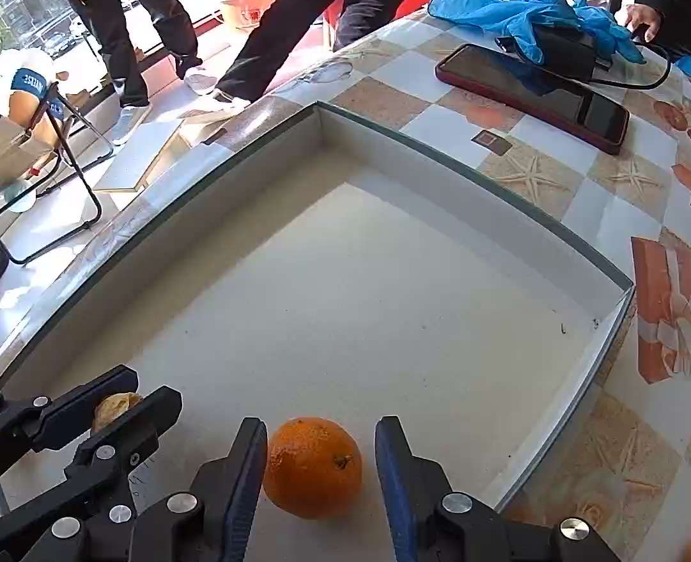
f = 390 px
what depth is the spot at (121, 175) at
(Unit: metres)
0.886 m.

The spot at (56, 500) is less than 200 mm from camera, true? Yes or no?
yes

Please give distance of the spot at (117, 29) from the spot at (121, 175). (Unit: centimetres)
I'd say 74.5 cm.

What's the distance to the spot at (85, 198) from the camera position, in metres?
Around 1.169 m.

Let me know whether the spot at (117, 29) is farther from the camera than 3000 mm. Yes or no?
no

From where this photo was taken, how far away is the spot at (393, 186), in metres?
Approximately 0.227 m.

